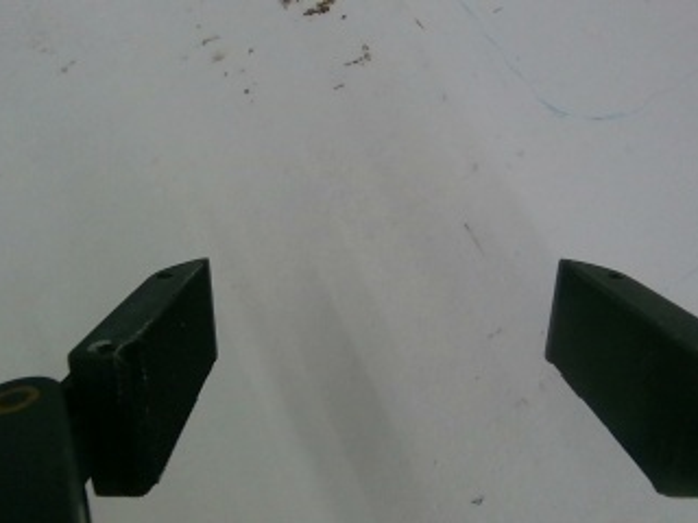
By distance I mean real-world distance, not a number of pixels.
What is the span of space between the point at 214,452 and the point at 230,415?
1.4 centimetres

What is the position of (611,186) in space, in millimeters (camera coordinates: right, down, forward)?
(113, -32, 206)

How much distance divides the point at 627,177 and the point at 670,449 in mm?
165

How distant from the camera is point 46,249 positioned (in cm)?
18.8

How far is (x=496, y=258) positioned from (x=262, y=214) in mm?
97

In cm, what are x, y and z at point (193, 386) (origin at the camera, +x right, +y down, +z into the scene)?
(-2.9, 2.4, 8.9)

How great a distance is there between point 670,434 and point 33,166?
231mm

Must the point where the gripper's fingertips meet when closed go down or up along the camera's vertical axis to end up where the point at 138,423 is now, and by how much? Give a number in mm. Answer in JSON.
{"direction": "down", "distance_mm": 17}

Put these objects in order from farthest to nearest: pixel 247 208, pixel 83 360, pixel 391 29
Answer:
pixel 391 29 → pixel 247 208 → pixel 83 360

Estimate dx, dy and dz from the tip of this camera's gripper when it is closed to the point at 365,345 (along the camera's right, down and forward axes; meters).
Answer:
(0.000, 0.026, 0.071)

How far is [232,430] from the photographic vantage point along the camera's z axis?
0.570ft

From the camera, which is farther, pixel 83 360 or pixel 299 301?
pixel 299 301

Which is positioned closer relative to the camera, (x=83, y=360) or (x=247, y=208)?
(x=83, y=360)

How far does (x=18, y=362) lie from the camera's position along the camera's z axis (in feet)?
0.580

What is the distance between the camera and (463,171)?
20.5 centimetres

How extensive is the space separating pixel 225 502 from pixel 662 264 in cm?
19.5

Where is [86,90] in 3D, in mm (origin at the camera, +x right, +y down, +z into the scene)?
(-117, -76, 207)

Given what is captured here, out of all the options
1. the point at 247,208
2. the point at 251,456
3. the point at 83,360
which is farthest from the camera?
the point at 247,208

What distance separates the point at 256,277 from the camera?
0.189 meters

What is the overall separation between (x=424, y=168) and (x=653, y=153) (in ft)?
0.336

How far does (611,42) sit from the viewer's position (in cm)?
22.5

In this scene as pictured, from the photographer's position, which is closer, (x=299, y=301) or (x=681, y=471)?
(x=681, y=471)

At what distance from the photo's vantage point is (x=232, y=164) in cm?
20.1

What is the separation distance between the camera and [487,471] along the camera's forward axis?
6.83 inches

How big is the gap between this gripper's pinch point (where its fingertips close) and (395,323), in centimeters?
7.7

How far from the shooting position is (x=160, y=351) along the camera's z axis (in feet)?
0.249

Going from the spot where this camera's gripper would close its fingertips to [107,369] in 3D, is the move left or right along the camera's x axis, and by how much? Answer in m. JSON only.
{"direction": "left", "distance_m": 0.039}
